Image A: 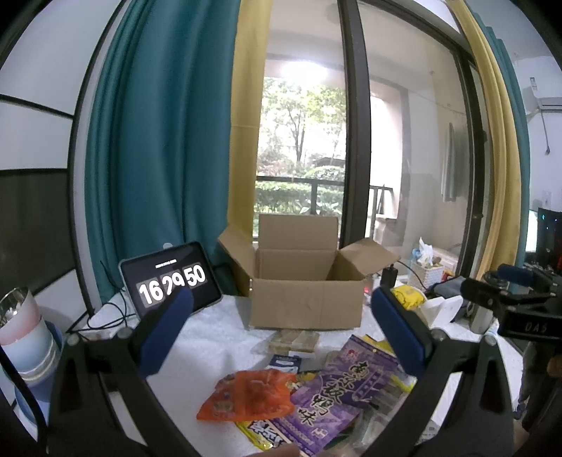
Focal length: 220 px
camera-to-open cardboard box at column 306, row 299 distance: 17.6 inches
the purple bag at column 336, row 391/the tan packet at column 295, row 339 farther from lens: the tan packet
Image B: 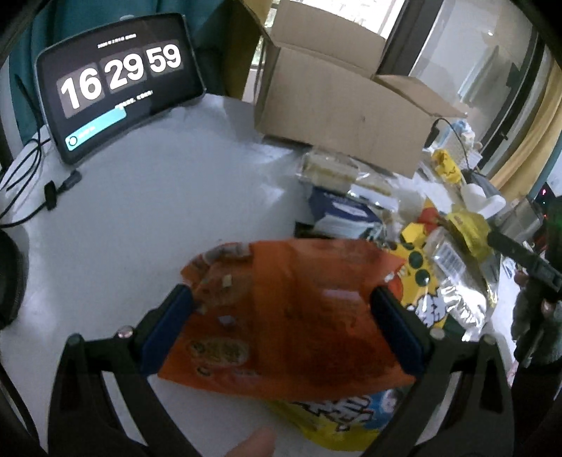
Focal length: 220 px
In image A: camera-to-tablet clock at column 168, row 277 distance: 18.3 inches
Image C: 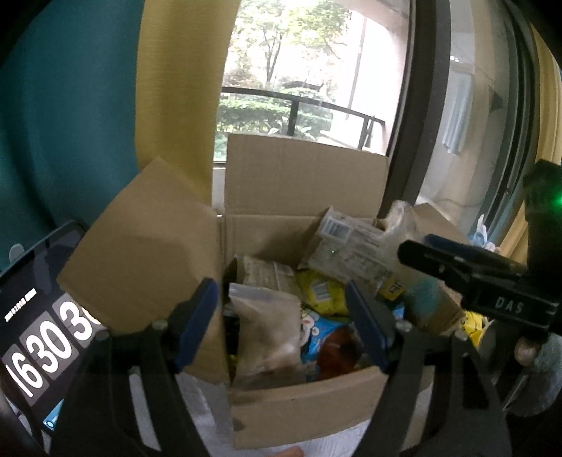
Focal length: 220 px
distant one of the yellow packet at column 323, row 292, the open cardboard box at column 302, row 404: the yellow packet
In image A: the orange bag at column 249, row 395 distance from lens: 8.5 inches
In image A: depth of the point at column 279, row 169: 27.2 inches
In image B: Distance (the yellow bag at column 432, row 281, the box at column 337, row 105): 8.4 inches
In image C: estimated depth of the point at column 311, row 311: 8.1 inches
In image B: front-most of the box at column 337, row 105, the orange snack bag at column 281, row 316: the orange snack bag
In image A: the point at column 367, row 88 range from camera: 23.4 inches
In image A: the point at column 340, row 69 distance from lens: 24.5 inches
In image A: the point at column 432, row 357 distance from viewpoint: 2.0 inches
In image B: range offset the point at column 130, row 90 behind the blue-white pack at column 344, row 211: 1.4 inches
